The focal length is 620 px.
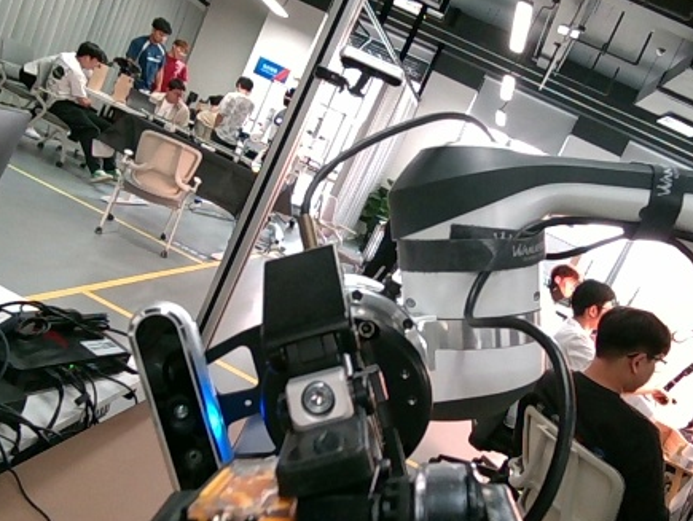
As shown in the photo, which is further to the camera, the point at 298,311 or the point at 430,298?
the point at 430,298

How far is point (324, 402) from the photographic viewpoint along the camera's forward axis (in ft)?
0.501

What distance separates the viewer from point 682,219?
15.04 inches

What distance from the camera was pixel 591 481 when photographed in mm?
1657

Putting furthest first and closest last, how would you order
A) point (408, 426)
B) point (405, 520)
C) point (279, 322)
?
1. point (408, 426)
2. point (279, 322)
3. point (405, 520)

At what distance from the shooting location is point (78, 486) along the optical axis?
2.894 ft

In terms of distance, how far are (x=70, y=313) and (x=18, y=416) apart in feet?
1.050

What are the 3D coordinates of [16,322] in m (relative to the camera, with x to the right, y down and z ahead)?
(-0.569, 0.108, 1.090)

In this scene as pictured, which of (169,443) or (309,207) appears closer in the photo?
(169,443)

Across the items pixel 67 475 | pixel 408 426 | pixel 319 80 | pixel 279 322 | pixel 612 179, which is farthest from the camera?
pixel 319 80

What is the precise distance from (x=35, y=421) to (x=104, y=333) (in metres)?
0.319

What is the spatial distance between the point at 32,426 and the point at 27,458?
0.167 feet

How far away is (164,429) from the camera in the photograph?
0.172 metres

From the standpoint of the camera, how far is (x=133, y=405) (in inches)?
45.39

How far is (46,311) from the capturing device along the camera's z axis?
118.5 centimetres

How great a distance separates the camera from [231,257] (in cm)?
119.5

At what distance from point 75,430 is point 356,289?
0.915 m

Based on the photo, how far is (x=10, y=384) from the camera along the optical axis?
993 millimetres

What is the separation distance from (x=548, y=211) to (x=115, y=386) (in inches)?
39.03

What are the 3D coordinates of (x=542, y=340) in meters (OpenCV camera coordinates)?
(0.126, 0.051, 0.387)

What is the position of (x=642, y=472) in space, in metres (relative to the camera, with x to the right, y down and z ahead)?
(0.808, 0.577, 1.616)

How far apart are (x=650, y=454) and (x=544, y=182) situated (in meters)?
1.545

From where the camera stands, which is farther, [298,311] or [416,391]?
[416,391]
